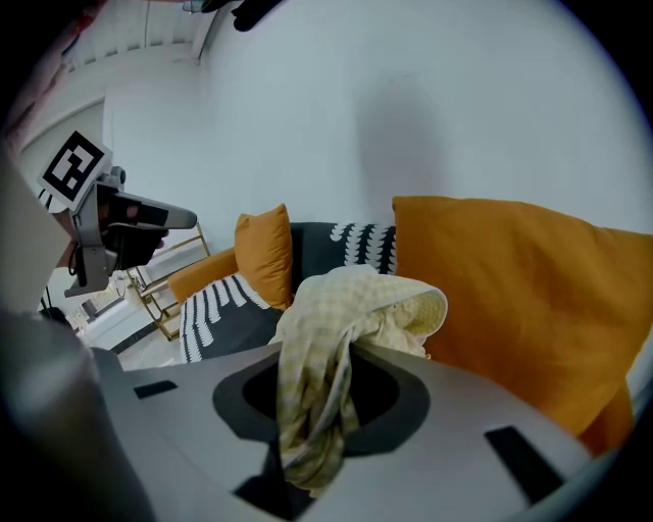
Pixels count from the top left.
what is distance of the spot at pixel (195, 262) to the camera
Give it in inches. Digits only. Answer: 43.7
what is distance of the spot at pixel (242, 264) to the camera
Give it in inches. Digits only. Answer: 25.5
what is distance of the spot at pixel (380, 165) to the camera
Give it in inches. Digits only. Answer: 12.8
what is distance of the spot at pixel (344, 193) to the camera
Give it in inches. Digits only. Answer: 16.7
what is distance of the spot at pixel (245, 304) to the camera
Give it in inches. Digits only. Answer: 22.4
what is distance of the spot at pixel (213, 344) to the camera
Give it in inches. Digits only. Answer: 15.6
